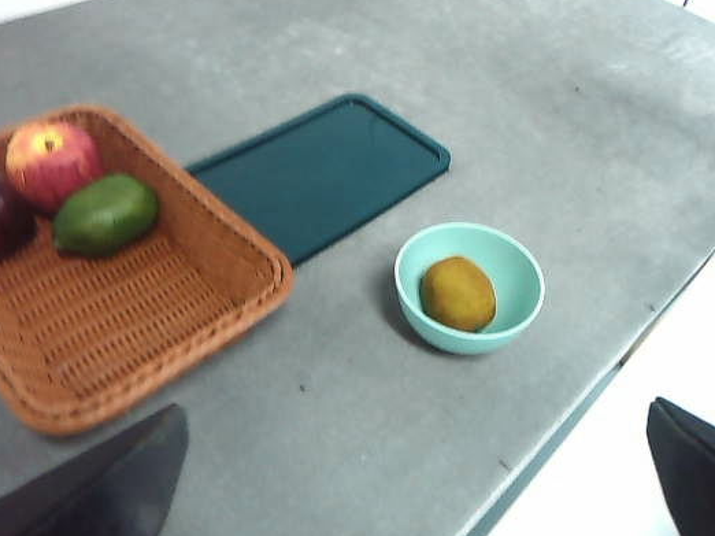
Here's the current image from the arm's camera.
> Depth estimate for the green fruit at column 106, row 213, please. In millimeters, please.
around 486 millimeters
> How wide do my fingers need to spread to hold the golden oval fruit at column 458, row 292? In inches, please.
around 3 inches
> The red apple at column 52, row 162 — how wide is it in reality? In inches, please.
around 3 inches
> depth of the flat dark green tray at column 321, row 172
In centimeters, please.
around 63 centimeters
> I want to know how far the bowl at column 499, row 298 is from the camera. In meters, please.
around 0.54 meters
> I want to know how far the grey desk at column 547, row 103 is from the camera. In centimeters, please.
around 78 centimeters
